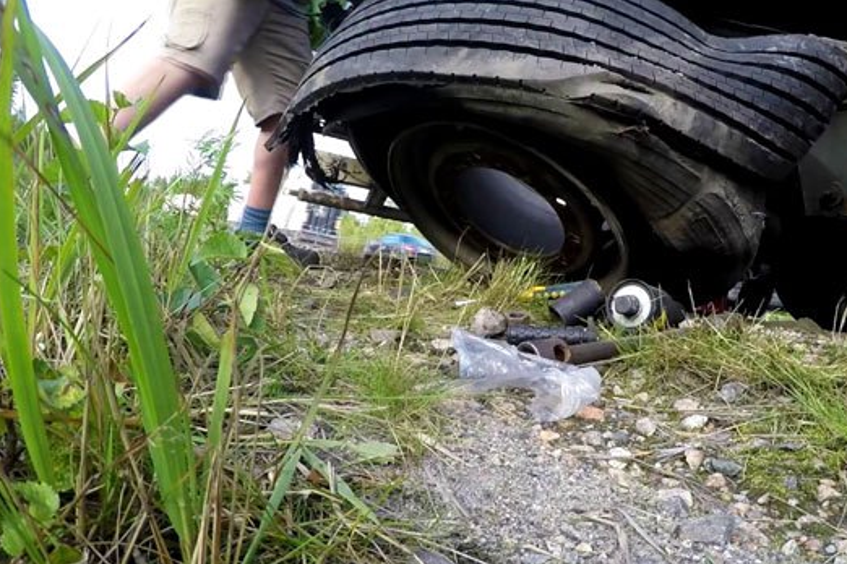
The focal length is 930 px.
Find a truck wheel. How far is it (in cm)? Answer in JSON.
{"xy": [586, 55], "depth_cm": 150.0}
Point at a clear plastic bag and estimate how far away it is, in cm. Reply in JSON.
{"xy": [524, 375], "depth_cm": 145.5}
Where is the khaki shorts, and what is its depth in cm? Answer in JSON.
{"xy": [236, 36], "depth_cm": 244.8}
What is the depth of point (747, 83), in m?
1.553
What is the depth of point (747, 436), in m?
1.306
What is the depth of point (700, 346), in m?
1.510
